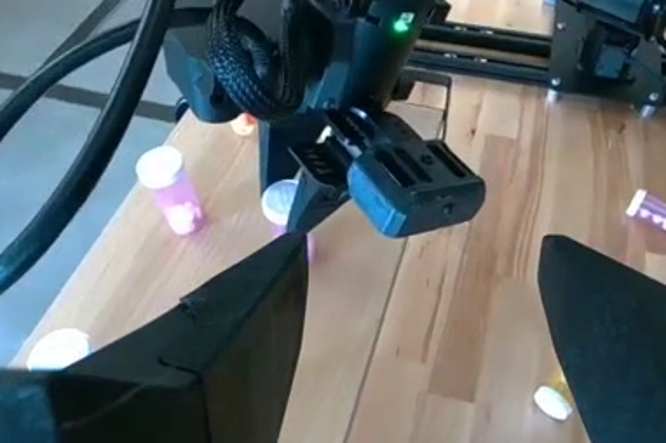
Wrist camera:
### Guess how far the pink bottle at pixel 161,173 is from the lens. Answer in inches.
about 13.0 inches

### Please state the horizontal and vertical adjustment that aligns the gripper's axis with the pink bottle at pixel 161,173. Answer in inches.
left: 5.6 inches, down: 2.5 inches

